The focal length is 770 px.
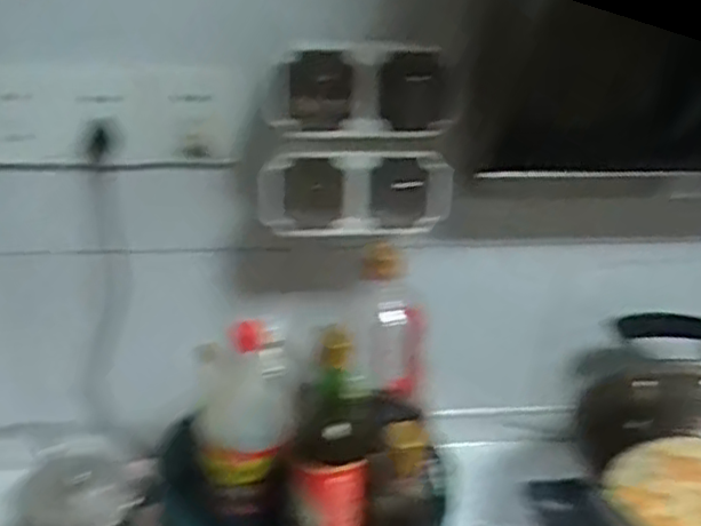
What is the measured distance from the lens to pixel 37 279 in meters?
0.788

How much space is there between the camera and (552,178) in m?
0.763

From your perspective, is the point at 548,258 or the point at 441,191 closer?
the point at 441,191

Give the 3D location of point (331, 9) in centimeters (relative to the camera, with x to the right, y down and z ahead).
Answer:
(-1.6, -21.3, 65.2)

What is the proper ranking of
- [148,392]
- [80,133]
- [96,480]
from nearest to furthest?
[96,480] < [80,133] < [148,392]

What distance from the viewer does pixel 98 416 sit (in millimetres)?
835

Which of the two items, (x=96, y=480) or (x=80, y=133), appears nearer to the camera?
(x=96, y=480)

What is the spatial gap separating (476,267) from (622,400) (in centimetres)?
20.9

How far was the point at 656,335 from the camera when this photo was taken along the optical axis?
87.8 centimetres

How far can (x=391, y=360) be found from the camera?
74.6cm

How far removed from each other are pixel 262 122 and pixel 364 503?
0.350m

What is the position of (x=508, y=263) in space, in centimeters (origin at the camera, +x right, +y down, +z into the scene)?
(18.8, 0.1, 93.0)

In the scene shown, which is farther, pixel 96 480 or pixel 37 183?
pixel 37 183

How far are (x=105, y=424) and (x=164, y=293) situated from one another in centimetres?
17.3

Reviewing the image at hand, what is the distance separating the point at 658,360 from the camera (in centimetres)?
86.6

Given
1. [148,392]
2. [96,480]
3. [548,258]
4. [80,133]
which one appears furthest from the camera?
[548,258]

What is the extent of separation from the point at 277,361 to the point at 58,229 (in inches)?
10.31

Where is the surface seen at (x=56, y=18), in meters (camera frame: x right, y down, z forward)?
(-0.262, -0.218, 0.681)

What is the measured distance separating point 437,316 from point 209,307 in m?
0.280

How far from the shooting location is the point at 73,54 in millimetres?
697

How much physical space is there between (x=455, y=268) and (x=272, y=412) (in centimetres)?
27.0

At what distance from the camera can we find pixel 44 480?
62.9cm

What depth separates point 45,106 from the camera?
0.714 meters
